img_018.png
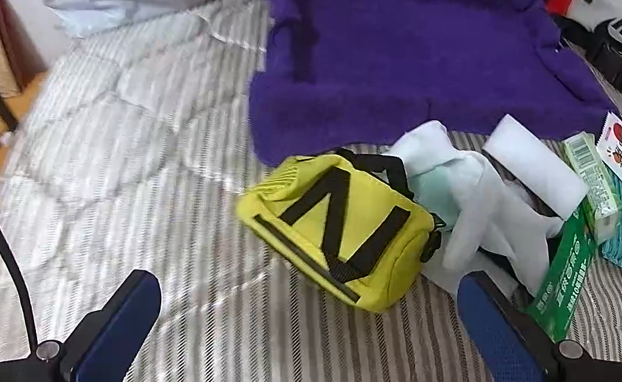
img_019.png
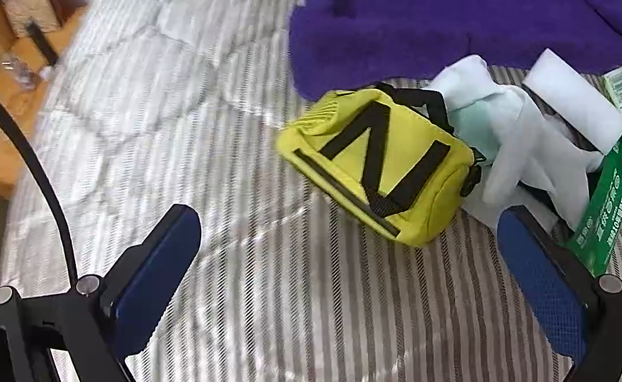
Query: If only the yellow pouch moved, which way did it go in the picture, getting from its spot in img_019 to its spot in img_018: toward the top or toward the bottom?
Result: toward the bottom
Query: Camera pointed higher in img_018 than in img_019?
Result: yes
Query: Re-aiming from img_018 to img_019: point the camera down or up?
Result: down
